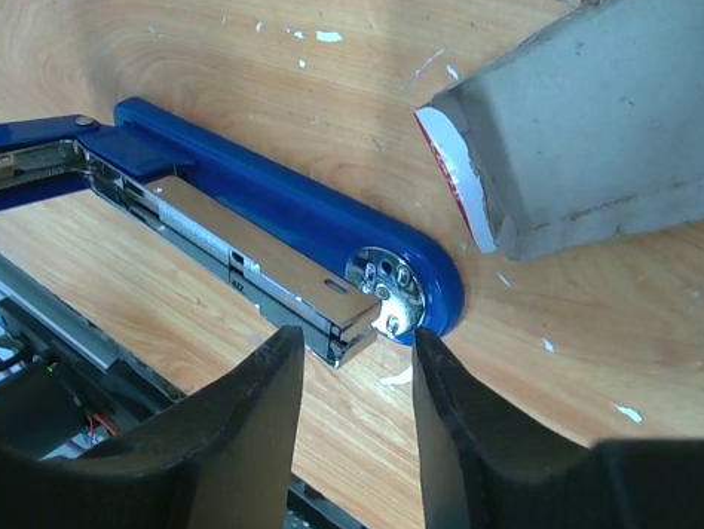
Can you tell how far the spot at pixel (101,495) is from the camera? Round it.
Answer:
I'd say 4 cm.
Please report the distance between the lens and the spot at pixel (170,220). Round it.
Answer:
19 cm or so.
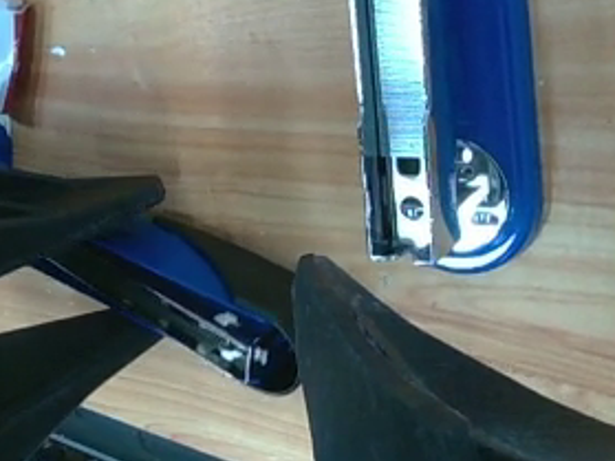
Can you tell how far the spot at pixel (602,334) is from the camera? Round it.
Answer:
I'd say 21 cm.
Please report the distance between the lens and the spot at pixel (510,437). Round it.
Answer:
8 cm or so.
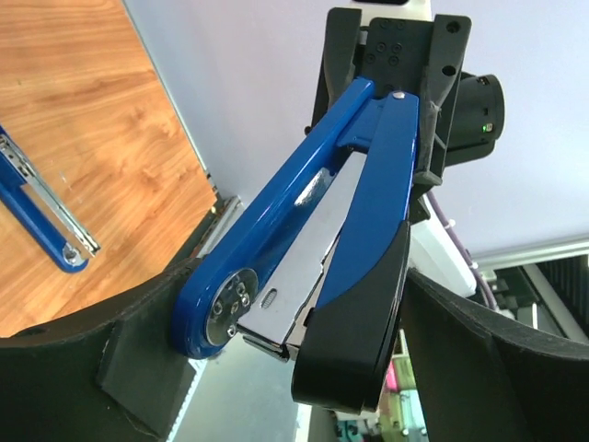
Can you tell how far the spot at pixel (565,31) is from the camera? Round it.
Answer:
I'd say 58 cm.
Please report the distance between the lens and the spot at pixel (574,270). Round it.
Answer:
294 cm or so.
